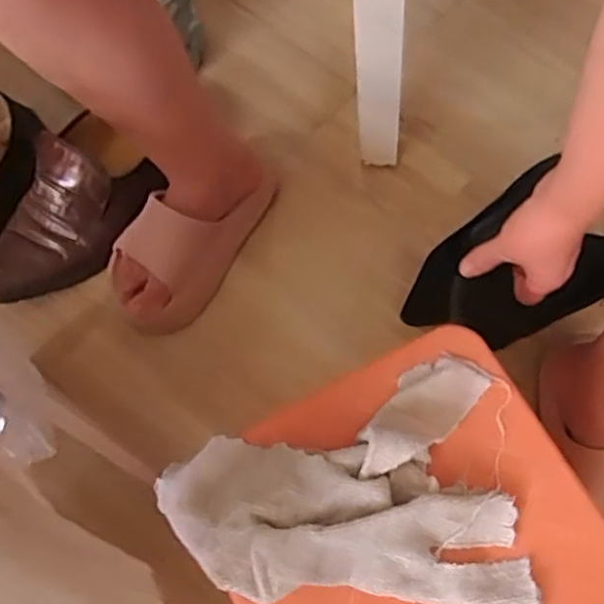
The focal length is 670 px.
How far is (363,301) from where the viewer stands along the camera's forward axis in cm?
75.7

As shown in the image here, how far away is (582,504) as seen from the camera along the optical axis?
0.373 metres

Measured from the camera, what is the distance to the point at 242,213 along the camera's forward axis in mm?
776

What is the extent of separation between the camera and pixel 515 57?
98.3 centimetres

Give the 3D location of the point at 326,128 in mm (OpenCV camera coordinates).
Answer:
(35, -197, 846)

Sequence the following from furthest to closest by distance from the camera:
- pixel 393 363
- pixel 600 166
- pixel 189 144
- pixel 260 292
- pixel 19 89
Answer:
1. pixel 19 89
2. pixel 260 292
3. pixel 189 144
4. pixel 393 363
5. pixel 600 166

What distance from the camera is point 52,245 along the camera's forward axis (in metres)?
0.776

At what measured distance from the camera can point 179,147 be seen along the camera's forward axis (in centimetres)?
69.9

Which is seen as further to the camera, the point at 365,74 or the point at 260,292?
the point at 260,292

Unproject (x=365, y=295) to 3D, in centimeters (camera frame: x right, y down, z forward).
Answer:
(7.4, -0.4, 75.9)

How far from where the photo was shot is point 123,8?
0.510 meters

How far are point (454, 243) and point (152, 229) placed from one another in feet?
1.046

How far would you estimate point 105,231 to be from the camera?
776mm

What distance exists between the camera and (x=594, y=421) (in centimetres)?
56.1

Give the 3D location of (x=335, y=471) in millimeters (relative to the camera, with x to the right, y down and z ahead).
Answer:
(19, 98, 373)

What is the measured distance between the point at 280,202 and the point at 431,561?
1.743 feet

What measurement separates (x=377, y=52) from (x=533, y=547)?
0.488 m

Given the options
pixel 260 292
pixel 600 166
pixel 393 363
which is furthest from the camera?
pixel 260 292

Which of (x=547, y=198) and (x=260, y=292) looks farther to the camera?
(x=260, y=292)

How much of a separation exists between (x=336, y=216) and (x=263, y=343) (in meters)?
0.173

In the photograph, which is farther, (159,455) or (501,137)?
(501,137)

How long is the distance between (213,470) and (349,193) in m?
0.480

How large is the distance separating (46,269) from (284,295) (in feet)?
0.826
